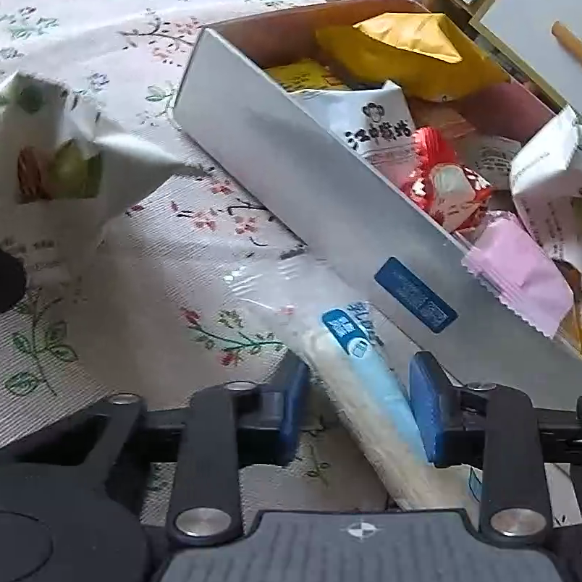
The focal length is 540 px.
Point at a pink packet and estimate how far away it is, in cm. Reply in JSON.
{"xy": [504, 258], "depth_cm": 17.4}
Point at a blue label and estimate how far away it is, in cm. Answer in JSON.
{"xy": [428, 307], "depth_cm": 18.6}
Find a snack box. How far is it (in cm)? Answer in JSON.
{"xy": [303, 173], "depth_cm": 18.9}
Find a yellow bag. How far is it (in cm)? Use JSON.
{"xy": [428, 56], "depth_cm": 23.1}
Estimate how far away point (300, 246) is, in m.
0.204
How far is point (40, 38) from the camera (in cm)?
20.6
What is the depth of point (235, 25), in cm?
19.8
